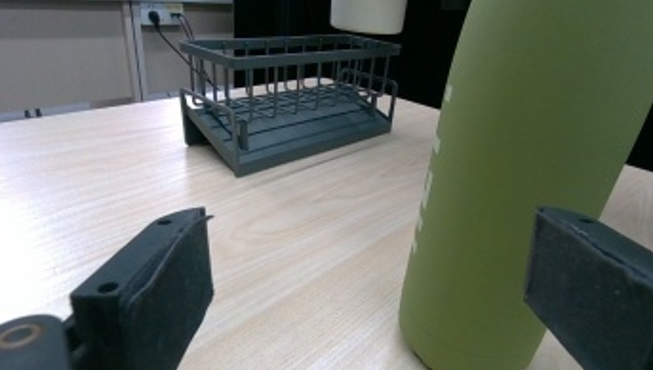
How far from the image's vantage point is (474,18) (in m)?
0.14

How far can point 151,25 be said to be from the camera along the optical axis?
161.4 centimetres

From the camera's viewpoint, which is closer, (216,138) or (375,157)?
(216,138)

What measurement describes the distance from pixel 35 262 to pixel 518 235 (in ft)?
0.87

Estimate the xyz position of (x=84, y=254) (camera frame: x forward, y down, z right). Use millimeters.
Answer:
(258, 43, -150)

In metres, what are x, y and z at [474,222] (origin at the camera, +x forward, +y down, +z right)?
(0.154, 0.014, 0.056)

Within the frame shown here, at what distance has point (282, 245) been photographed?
0.932 feet

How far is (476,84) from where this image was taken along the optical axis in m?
0.14

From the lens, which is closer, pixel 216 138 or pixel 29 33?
pixel 216 138

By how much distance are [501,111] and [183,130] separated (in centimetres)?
35.9

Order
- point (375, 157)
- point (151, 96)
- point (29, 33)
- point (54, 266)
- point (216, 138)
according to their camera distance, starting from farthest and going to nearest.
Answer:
point (151, 96) → point (29, 33) → point (375, 157) → point (216, 138) → point (54, 266)

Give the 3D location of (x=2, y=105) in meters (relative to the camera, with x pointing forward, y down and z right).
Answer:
(1.399, -0.262, -1.079)

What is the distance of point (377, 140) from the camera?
0.49 meters

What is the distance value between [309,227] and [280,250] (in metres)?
0.04

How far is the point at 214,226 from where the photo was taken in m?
0.30

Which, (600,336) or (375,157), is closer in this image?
(600,336)

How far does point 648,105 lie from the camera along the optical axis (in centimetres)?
13.3

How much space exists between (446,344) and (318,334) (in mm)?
66

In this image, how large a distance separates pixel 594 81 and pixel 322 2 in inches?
59.64

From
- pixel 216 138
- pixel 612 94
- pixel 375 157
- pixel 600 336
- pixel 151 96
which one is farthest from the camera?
pixel 151 96

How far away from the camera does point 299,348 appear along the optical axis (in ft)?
0.67

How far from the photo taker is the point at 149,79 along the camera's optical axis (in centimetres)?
169.7

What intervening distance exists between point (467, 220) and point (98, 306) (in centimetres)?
12.9
